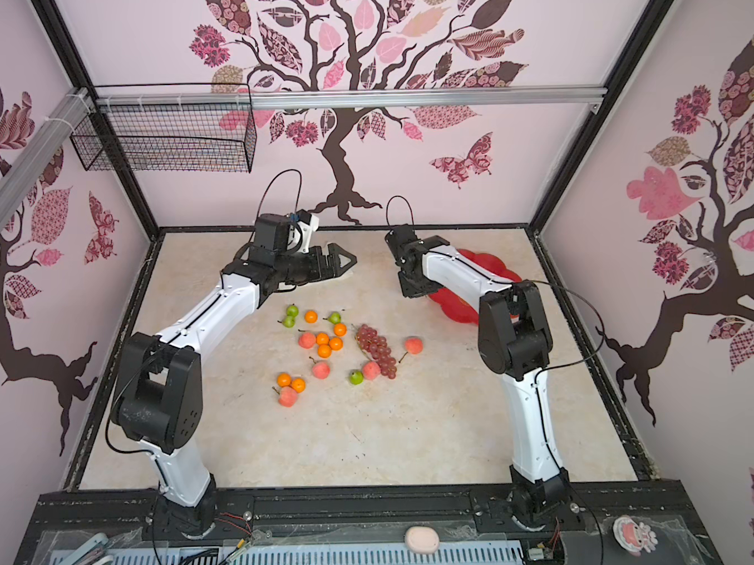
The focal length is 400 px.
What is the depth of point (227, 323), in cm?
57.8
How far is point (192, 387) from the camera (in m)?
0.486
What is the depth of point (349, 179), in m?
1.162
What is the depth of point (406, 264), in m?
0.803
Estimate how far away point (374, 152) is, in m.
1.092
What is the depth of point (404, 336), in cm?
100.8
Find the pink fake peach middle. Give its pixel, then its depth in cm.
(320, 370), 90.6 cm
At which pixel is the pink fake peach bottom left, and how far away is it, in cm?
(287, 397), 86.7 cm
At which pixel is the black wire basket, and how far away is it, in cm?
(108, 143), 97.2 cm
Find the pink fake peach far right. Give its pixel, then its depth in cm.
(413, 345), 94.5 cm
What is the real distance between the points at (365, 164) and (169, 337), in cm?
79.0
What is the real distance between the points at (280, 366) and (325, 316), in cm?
17.2
